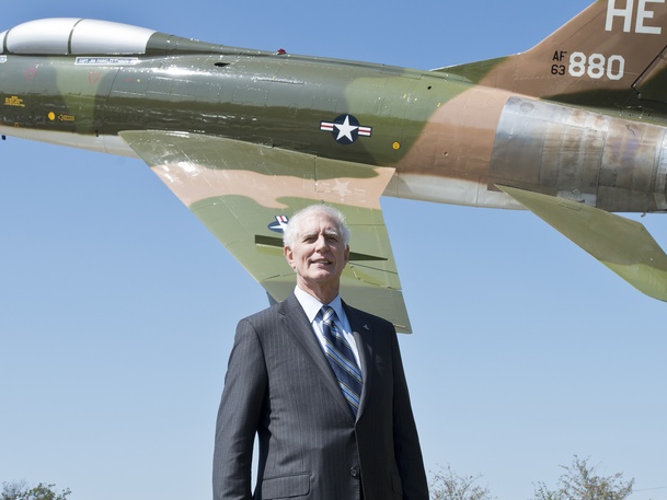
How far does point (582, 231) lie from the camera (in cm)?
997

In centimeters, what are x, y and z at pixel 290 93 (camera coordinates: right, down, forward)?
(-57, -208, 1126)

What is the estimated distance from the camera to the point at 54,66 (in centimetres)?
1251

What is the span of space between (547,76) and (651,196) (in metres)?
2.19

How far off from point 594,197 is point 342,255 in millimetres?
7100

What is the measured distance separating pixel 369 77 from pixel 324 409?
329 inches

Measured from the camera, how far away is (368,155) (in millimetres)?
10962

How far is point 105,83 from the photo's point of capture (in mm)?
12086

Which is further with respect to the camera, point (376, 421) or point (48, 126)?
point (48, 126)

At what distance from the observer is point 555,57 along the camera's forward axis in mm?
11224

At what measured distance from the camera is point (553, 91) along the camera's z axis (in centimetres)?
1117

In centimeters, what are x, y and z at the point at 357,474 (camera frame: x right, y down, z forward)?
(10, 92, 349)

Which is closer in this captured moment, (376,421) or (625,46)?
(376,421)

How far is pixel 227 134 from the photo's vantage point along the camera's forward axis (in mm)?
11434

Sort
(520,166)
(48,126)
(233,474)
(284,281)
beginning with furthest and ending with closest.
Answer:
(48,126) → (520,166) → (284,281) → (233,474)

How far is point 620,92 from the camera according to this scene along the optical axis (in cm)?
1099

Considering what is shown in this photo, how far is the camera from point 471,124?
1073 cm

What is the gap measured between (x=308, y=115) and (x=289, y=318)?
7.54 m

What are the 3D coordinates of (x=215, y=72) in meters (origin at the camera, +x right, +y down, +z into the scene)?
(-1.64, -2.46, 11.74)

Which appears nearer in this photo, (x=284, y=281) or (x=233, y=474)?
(x=233, y=474)

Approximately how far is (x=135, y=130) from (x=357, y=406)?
9006 mm

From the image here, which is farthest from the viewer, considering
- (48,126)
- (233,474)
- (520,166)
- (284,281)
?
(48,126)

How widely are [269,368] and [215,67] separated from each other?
879 centimetres
